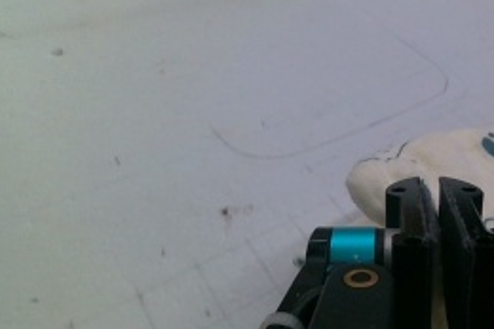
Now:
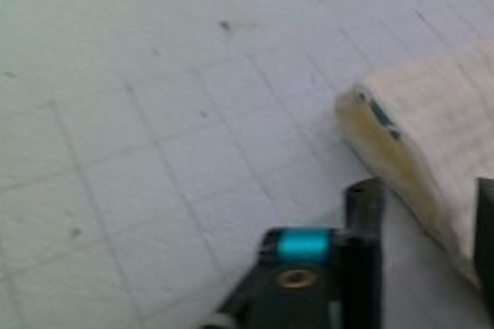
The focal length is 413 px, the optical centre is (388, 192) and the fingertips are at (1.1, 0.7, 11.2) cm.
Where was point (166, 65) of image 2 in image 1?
[173, 265]
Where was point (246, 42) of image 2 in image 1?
[244, 227]
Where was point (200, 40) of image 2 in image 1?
[203, 232]
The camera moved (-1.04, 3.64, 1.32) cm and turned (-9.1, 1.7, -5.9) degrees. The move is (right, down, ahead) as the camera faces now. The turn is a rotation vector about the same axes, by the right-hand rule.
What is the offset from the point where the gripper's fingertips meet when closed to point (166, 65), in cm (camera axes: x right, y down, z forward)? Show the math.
Match in image 1: (173, 265)
Lens distortion: small
With the camera's turn undone = (173, 265) rotated by (9.1, -1.7, 5.9) degrees = (157, 176)
Shift in y = 176 − 65 = 111 px
Pixels from centre = 176 − 192 = -16 px
Depth = (focal length × move down − pixels from centre × move ahead) ÷ shift = (413 × 3.64 − (-16) × 1.32) ÷ 111 = (1503.32 − (-21.12)) ÷ 111 = 1524.44 ÷ 111 = 13.7 cm
Right of the camera = (x − centre x) × depth ÷ focal length = (166 − 388) × 13.7 ÷ 413 = -7.4 cm
Down from the camera = (y − centre y) × depth ÷ focal length = (65 − 192) × 13.7 ÷ 413 = -4.2 cm
Offset = (right, down, depth) − fingertips = (-7.4, -4.2, 13.7) − (1.1, 0.7, 11.2) = (-8.5, -4.9, 2.5) cm
Would closing now pinch that exact spot? no
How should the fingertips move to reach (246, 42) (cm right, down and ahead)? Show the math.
Match in image 1: (244, 227)
Lens distortion: small
With the camera's turn undone = (244, 227) rotated by (9.1, -1.7, 5.9) degrees = (230, 146)
Shift in y = 146 − 42 = 104 px
Pixels from centre = 146 − 192 = -46 px
Depth = (focal length × move down − pixels from centre × move ahead) ÷ shift = (413 × 3.64 − (-46) × 1.32) ÷ 104 = (1503.32 − (-60.72)) ÷ 104 = 1564.04 ÷ 104 = 15.0 cm
Right of the camera = (x − centre x) × depth ÷ focal length = (246 − 388) × 15.0 ÷ 413 = -5.2 cm
Down from the camera = (y − centre y) × depth ÷ focal length = (42 − 192) × 15.0 ÷ 413 = -5.4 cm
Offset = (right, down, depth) − fingertips = (-5.2, -5.4, 15.0) − (1.1, 0.7, 11.2) = (-6.3, -6.1, 3.8) cm
Would closing now pinch that exact spot? no
